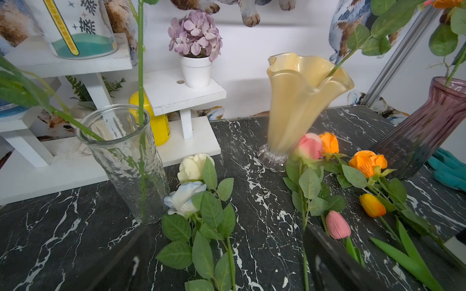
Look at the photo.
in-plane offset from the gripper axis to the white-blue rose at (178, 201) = Left by 8.6 cm and down by 12.8 cm.
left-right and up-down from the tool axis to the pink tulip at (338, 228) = Right by 19.8 cm and down by 17.3 cm.
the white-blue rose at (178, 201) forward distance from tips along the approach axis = 14.8 cm.
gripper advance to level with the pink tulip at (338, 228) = 13.1 cm.
